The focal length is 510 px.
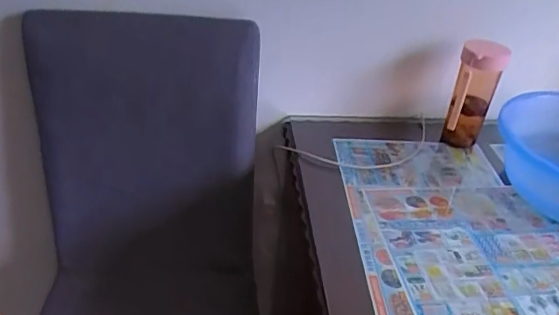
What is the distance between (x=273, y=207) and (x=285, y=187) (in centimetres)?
6.7

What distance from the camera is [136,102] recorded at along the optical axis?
1.058 m

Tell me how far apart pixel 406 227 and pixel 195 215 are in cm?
55.0

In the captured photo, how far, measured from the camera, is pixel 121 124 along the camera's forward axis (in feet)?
3.576

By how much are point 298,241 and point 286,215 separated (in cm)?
6.5

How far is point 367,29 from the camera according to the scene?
30.82 inches

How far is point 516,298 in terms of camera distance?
71.8cm

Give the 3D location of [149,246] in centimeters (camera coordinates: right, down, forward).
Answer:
(-33.1, 22.7, 127.6)

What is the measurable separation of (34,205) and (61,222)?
21.0cm

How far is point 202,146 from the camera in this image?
3.537 feet

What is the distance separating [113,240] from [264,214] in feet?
1.375

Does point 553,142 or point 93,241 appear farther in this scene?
point 93,241

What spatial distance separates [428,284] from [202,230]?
0.617m

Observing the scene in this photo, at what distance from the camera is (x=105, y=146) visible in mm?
1168

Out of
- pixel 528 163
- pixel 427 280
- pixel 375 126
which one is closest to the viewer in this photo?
pixel 427 280

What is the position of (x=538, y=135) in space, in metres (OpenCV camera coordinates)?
(0.541, -0.046, 1.069)

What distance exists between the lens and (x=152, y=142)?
1.132 meters

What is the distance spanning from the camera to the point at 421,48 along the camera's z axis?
0.973 m

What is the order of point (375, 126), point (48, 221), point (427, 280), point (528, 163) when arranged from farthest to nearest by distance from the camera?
point (375, 126), point (48, 221), point (528, 163), point (427, 280)

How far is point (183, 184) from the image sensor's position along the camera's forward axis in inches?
46.15

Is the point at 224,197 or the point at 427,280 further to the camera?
the point at 224,197

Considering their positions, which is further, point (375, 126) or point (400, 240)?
point (375, 126)

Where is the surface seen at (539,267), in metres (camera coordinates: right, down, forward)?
(0.392, 0.166, 0.770)
